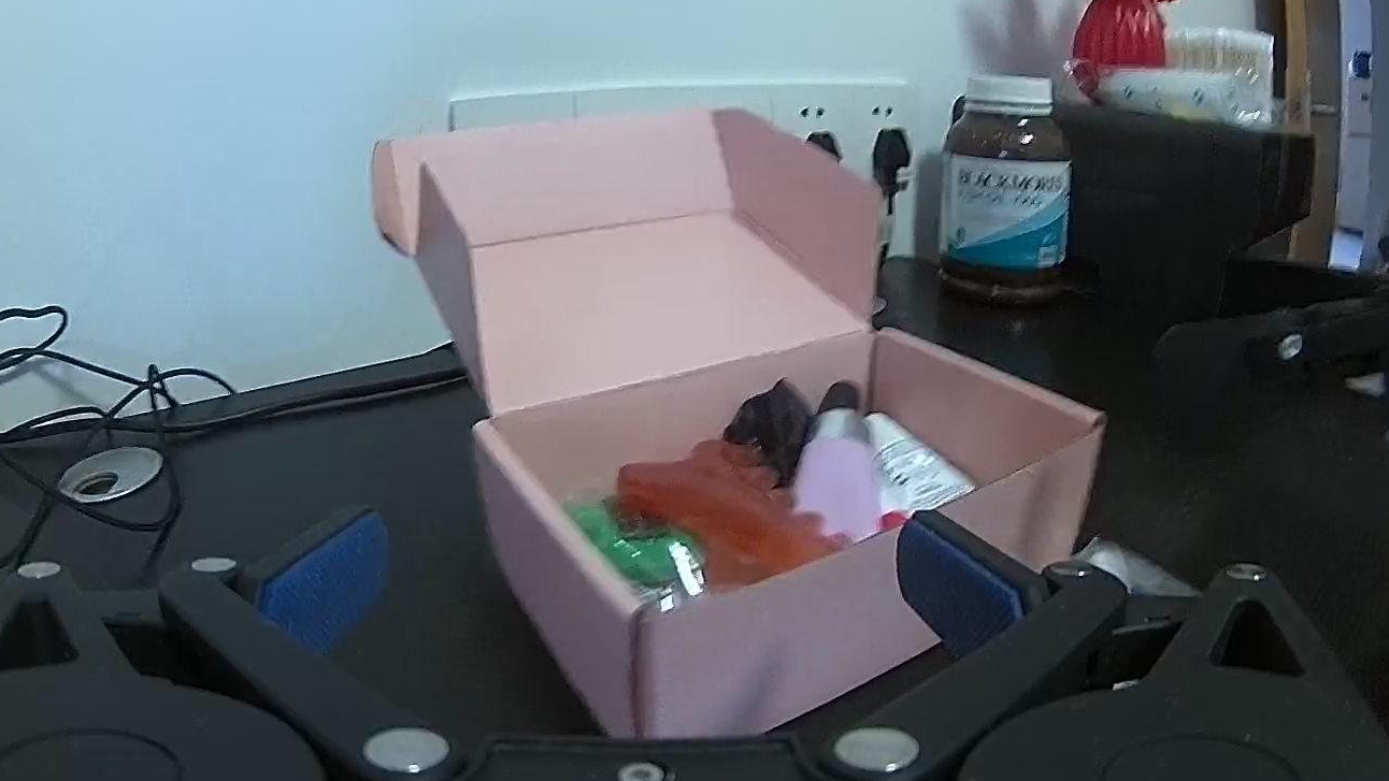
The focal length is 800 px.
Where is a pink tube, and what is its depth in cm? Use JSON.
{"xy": [834, 490], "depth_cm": 27.0}
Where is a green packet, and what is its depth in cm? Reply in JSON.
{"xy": [633, 548], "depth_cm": 24.1}
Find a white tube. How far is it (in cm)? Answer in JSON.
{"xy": [913, 469], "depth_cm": 29.1}
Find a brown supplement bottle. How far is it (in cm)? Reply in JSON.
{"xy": [1006, 190], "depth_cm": 52.0}
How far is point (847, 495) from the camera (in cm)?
26.8
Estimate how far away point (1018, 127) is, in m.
0.521
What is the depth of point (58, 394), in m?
0.402
